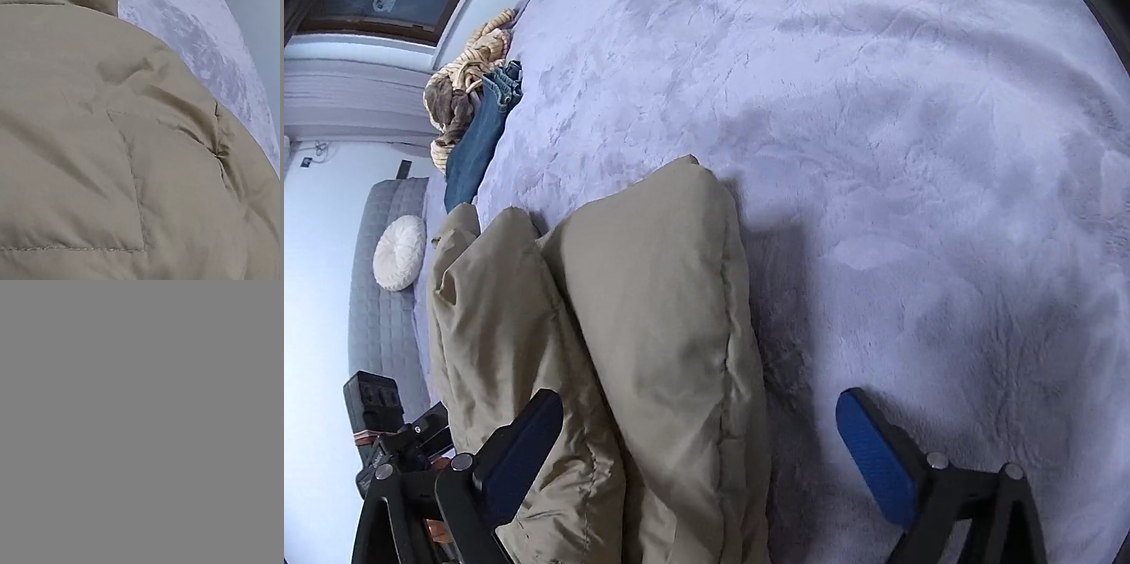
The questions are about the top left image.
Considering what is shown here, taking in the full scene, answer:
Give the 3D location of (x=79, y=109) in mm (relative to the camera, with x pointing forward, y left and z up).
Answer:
(118, 22, 12)

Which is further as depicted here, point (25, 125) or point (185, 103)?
point (185, 103)

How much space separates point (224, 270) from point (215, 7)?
717mm

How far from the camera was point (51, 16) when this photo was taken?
0.136 m

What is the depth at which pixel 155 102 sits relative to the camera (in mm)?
154

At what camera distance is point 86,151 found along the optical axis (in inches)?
4.28

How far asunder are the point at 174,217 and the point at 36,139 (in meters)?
0.060

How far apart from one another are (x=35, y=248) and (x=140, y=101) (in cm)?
8.4

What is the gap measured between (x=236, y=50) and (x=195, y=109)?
21.98 inches

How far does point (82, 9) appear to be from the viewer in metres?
0.152

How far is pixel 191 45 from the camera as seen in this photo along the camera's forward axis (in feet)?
1.655

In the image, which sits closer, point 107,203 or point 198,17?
point 107,203

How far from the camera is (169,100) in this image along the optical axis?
0.160m

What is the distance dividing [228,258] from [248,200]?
56 mm

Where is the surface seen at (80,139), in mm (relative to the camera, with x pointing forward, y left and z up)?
(110, 21, 0)

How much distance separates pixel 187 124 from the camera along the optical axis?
0.163 m

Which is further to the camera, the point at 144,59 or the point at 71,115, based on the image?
the point at 144,59

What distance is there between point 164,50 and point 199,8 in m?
0.533

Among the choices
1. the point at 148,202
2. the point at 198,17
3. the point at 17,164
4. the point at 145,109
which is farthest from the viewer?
the point at 198,17

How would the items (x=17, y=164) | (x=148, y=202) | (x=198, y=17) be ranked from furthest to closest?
(x=198, y=17), (x=148, y=202), (x=17, y=164)

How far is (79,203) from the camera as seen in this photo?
97 mm

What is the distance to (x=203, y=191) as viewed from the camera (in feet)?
0.464

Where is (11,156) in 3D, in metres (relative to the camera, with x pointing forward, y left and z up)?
(0.095, 0.041, -0.005)
